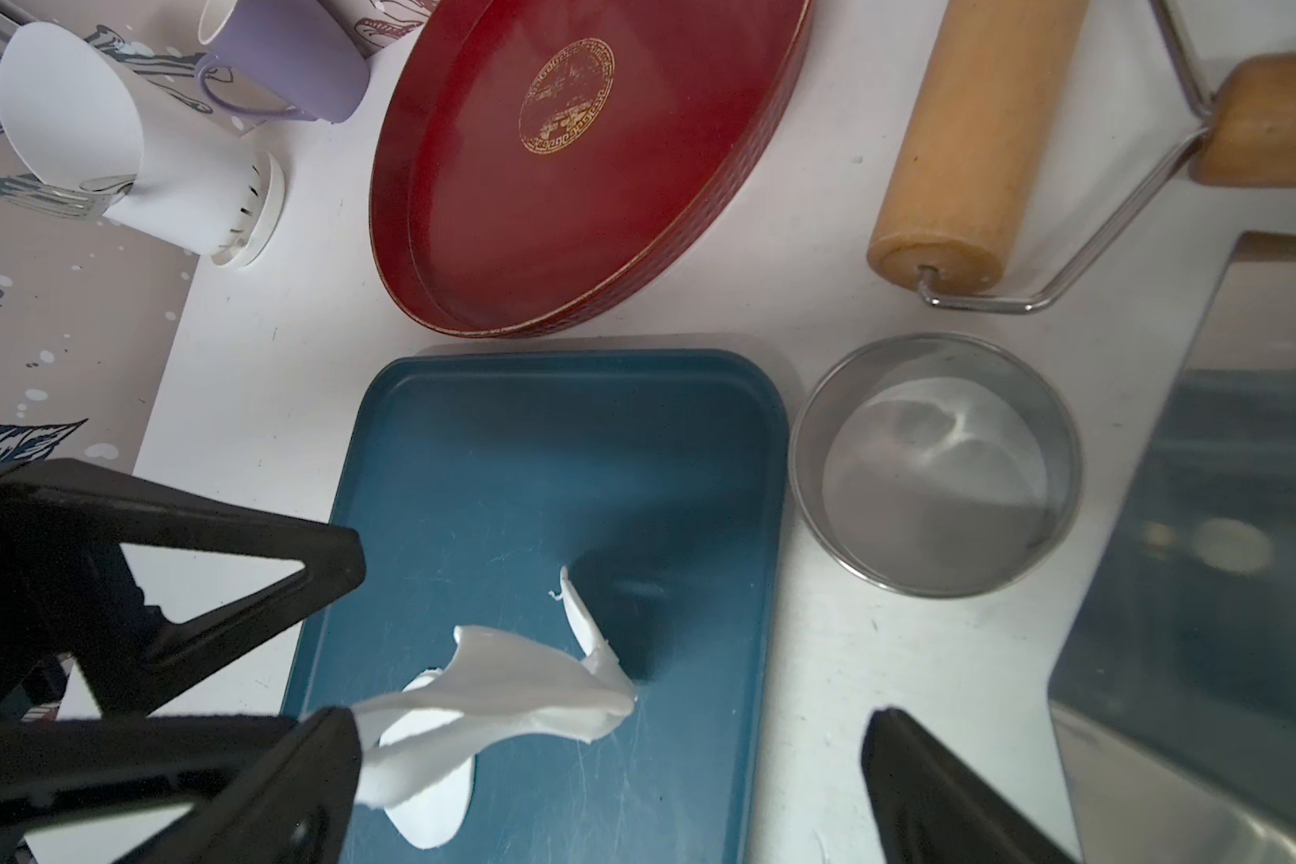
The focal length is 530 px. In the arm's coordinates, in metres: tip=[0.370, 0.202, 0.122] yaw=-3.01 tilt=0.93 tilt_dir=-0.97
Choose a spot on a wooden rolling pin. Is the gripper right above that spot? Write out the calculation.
Wooden rolling pin: at (974, 71)
Going straight down, the gripper lands at: (769, 688)
Gap right in the picture ≈ 0.086 m
Gap up in the picture ≈ 0.166 m
Picture right, in the arm's axes = (cos(yaw), sin(yaw)) = (cos(-3.01), sin(-3.01)) = (-0.991, -0.131)
Picture up, in the arm's axes = (-sin(yaw), cos(yaw)) = (0.131, -0.991)
Move = gap right × picture right + gap up × picture up = 0.086 × (-0.991, -0.131) + 0.166 × (0.131, -0.991) = (-0.063, -0.176) m
New position = tip + move = (0.370, 0.202) + (-0.063, -0.176) = (0.307, 0.026) m
Distance to move = √((-0.063)² + (-0.176)²) = 0.187 m
Lined up (within 0.02 m)? 0.187 ≥ 0.02, so no
